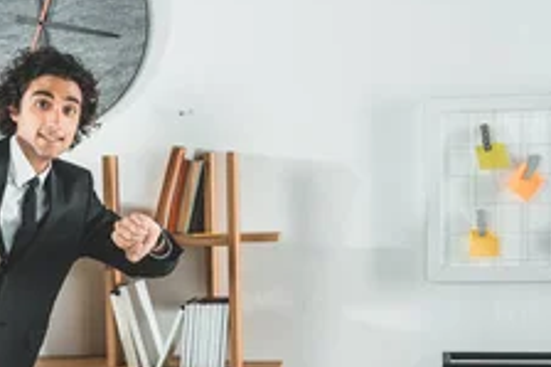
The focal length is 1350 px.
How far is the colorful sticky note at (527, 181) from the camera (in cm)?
375.8
